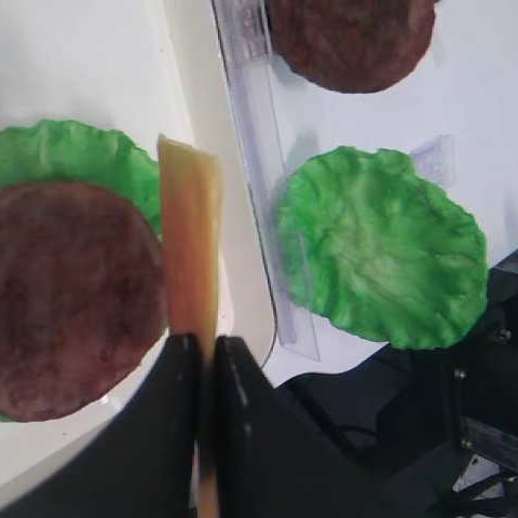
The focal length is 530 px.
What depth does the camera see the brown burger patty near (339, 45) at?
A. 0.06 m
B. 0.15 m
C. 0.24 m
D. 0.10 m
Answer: C
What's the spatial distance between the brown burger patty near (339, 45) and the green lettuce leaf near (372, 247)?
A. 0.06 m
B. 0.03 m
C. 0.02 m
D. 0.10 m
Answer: D
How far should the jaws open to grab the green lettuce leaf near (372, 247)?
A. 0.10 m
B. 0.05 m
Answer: A
